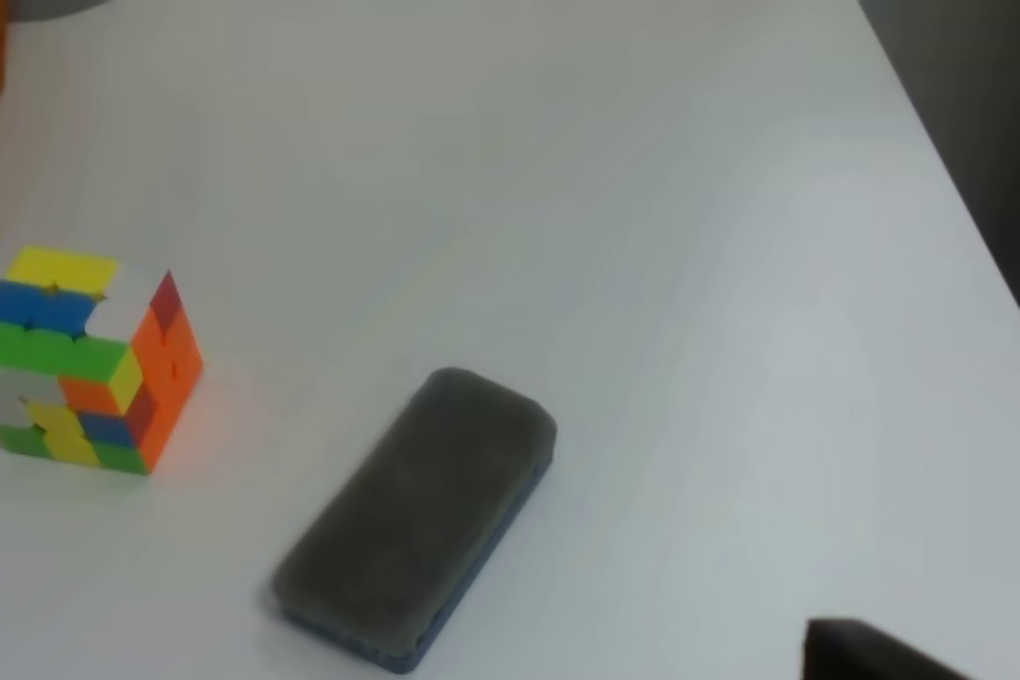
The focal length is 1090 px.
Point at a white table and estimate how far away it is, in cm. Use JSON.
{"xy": [650, 237], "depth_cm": 50.0}
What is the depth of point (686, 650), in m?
0.38
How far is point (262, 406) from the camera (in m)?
0.43
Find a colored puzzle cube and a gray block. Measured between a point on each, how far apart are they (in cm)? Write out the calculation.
Colored puzzle cube: at (100, 361), depth ≈ 35.8 cm
Gray block: at (417, 514), depth ≈ 37.8 cm
Difference in the image plane ≈ 11.2 cm
Depth difference = 37.8 - 35.8 = 2.0 cm
Straight-line distance = sqrt(difference in the image plane^2 + depth difference^2) = sqrt(11.2^2 + 2.0^2) = 11.4 cm
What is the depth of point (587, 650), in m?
0.38
